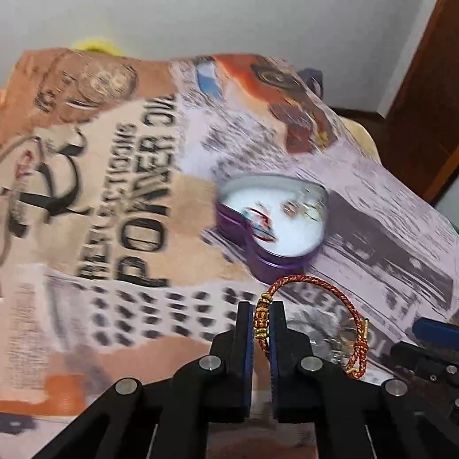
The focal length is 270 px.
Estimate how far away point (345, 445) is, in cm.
4.7
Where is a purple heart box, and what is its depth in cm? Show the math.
Pixel: (260, 197)
Edge pixels: (217, 228), (325, 228)
Size in the image = 325 − 217 = 108 px
True size ≈ 9.0 cm
Distance = focal length × true size ÷ size in the image = 270 × 9.0 ÷ 108 = 22.5 cm
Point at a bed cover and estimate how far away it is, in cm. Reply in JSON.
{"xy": [96, 271], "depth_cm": 17.0}
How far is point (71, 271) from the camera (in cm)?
15.5
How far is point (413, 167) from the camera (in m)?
1.686
